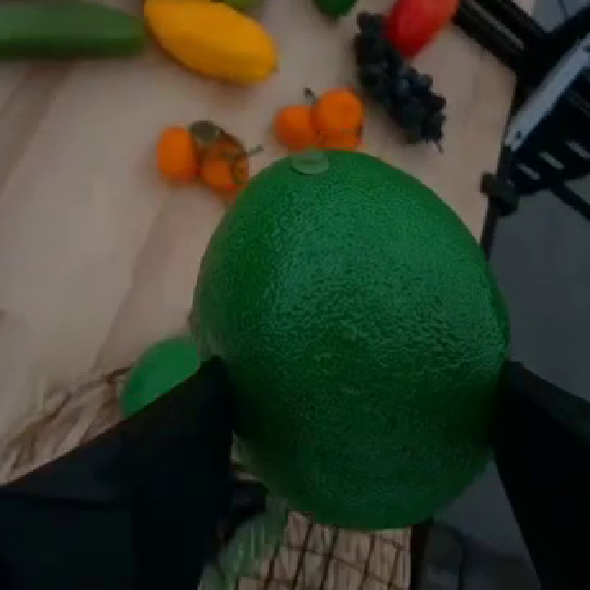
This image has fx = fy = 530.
When swapping the cucumber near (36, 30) and the round green toy lime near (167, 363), which object travels toward the right of the frame: the round green toy lime or the cucumber?
the cucumber

Which side of the photo, bottom or top, should a crop start from so that the round green toy lime disappears before the cucumber?
bottom

Which object has less sideways clearance from the picture's left border, the round green toy lime or the cucumber?
the cucumber

